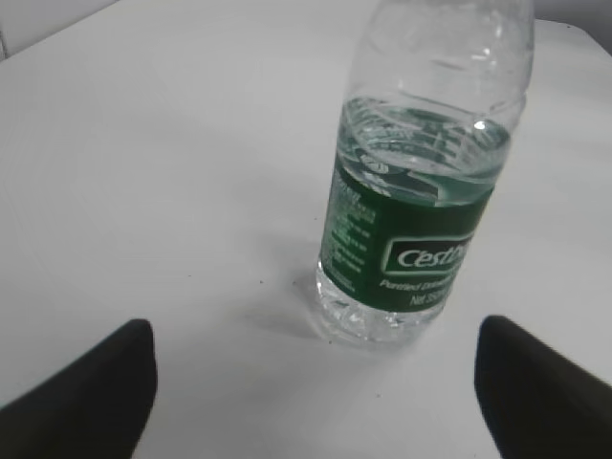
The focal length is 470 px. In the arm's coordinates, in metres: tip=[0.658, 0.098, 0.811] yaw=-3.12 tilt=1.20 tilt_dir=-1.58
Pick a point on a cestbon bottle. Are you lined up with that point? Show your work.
Cestbon bottle: pixel (412, 220)
Where the gripper would land if it went straight down: (296, 455)
Error right in the image: about 0.033 m
Error up in the image: about 0.052 m
Image right, in the arm's axes = (cos(yaw), sin(yaw)) = (cos(-3.12), sin(-3.12)) = (-1.000, -0.022)
Image up, in the arm's axes = (-sin(yaw), cos(yaw)) = (0.022, -1.000)
Move = error right * image right + error up * image up = 0.033 * (-1.000, -0.022) + 0.052 * (0.022, -1.000) = (-0.032, -0.053) m
Target = tip + move = (0.658, 0.098) + (-0.032, -0.053) = (0.626, 0.045) m
Distance to move = sqrt((-0.032)^2 + (-0.053)^2) = 0.062 m
Lined up (within 0.02 m)? 0.062 >= 0.02, so no
